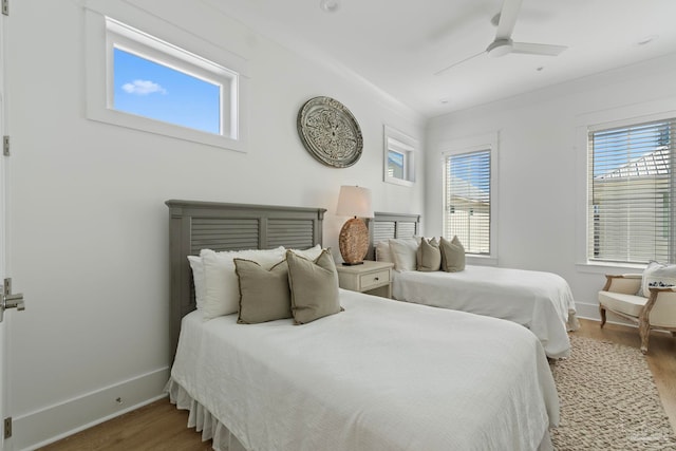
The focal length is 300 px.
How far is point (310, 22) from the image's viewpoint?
258 cm

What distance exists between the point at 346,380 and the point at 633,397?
2.23 meters

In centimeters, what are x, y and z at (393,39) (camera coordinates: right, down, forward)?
(53, -176, 284)

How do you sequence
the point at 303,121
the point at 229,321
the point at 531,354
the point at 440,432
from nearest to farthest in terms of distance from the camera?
the point at 440,432 < the point at 531,354 < the point at 229,321 < the point at 303,121

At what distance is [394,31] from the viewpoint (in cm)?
272

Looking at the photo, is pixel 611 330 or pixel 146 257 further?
pixel 611 330

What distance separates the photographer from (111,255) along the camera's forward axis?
1.83 metres

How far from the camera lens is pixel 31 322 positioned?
1571 mm

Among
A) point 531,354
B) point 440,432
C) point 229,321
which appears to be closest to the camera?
point 440,432

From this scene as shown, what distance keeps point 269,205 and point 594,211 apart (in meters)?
3.92

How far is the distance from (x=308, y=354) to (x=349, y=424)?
1.23ft

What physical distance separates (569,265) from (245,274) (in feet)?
13.2

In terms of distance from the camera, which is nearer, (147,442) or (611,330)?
(147,442)

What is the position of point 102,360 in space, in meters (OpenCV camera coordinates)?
(-1.41, 0.81, 1.80)

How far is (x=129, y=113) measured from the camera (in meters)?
1.89

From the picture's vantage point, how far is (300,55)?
2973 mm

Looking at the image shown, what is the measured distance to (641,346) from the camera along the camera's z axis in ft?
8.86

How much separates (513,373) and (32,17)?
2.88m

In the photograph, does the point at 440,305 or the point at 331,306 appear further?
the point at 440,305

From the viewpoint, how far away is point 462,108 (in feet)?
15.0

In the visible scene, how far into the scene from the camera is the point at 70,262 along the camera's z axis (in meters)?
1.69

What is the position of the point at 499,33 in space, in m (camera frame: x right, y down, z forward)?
(1.29, -1.54, 2.40)

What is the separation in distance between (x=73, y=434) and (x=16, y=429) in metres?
0.25
